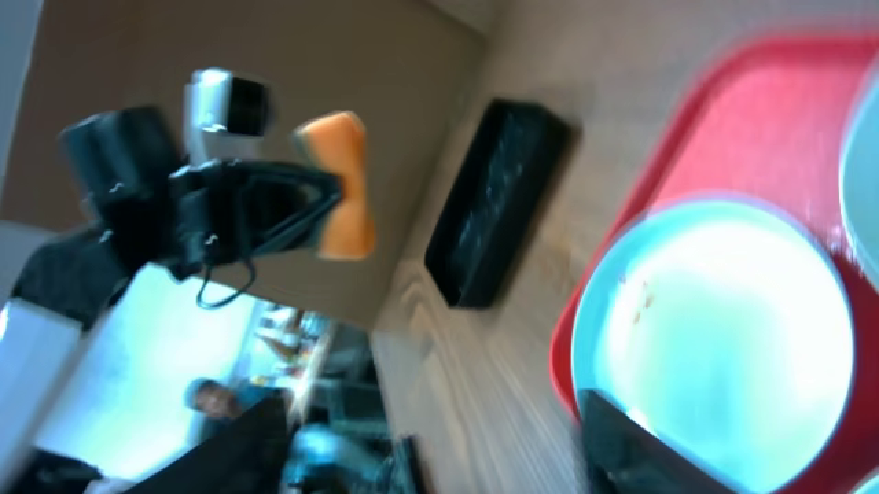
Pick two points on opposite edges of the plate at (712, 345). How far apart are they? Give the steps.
Actual size ≈ 17.5 cm
Edges: (605, 255), (843, 405)
Size in pixels = √((843 - 605)² + (405 - 255)²) = 281 px
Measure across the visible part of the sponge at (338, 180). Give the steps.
Actual size ≈ 9.7 cm
Edges: (325, 116), (356, 258)
Size in pixels = √((356 - 325)² + (258 - 116)²) = 145 px
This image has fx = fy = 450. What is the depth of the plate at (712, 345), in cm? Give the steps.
Distance = focal length · actual size / size in pixels = 450 · 17.5 / 281 = 28.0 cm
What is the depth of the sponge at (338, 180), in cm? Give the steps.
Distance = focal length · actual size / size in pixels = 450 · 9.7 / 145 = 30.1 cm
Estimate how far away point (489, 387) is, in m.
0.495
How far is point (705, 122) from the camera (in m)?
0.330
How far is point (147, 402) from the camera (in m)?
2.952
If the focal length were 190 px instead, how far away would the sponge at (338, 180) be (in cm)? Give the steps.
Distance = focal length · actual size / size in pixels = 190 · 9.7 / 145 = 12.7 cm
